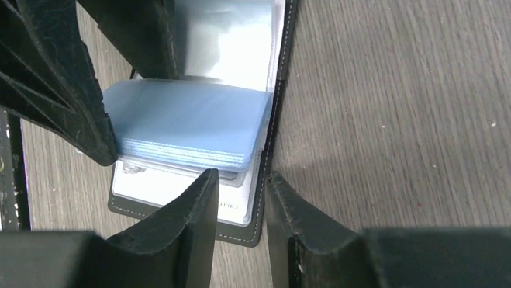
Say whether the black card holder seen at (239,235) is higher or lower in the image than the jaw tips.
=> Lower
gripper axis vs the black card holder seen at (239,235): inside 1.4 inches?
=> No
